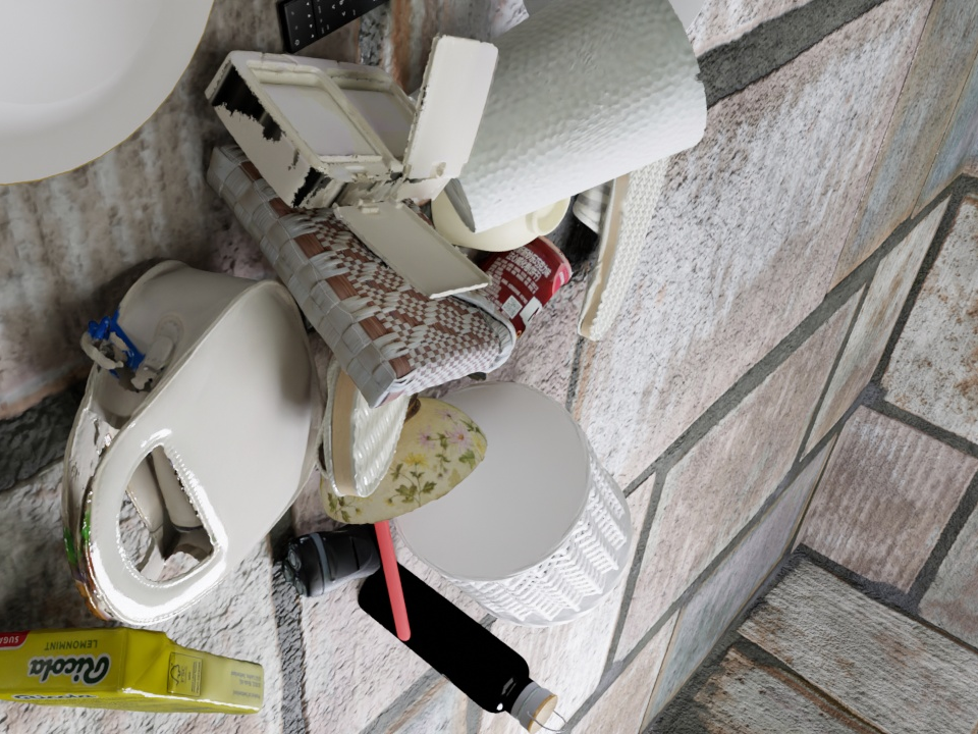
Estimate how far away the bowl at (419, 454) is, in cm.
73.9
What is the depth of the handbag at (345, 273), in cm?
55.4
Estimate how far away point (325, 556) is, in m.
0.806
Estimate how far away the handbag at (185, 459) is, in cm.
55.8
